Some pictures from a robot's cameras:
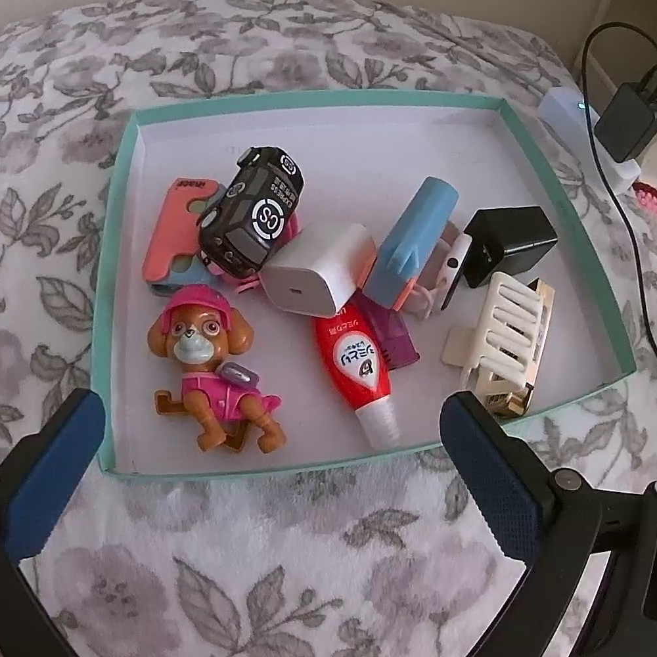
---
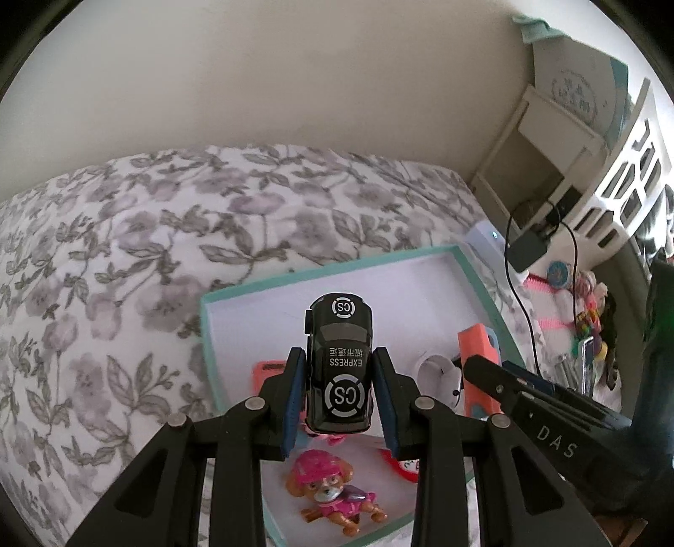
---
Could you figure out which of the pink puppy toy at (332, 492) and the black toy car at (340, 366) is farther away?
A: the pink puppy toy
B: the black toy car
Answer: A
